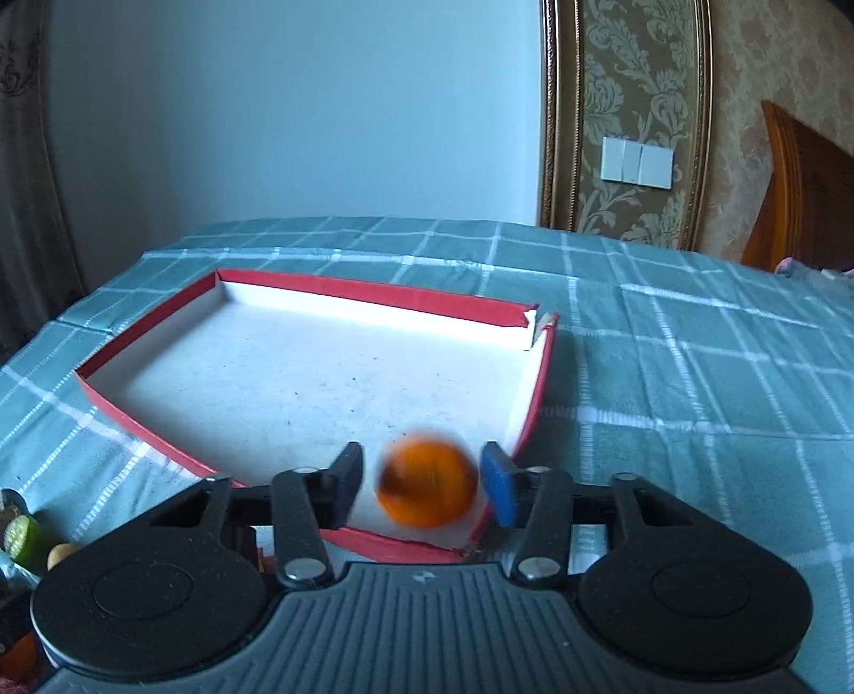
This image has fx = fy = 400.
In this image, which is closer: the orange fruit @ (426, 482) or the red tray @ (537, 385)?
the orange fruit
What's the minimum gripper opening that fits around the orange fruit @ (426, 482), in cm? Roughly is fine.
~4cm
